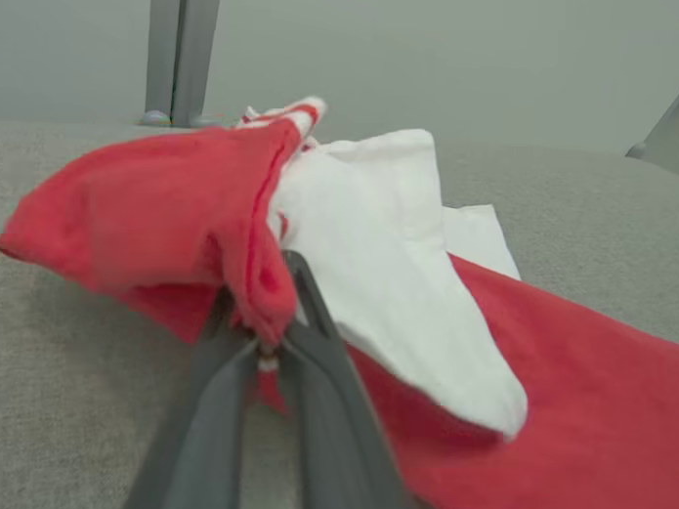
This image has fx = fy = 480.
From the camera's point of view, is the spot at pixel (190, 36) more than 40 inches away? Nope
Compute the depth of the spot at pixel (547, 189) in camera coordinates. 15.7 inches
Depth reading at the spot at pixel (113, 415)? 5.5 inches
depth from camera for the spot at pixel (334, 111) 27.4 inches
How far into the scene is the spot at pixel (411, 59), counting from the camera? 27.5 inches
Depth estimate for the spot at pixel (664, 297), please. 12.3 inches
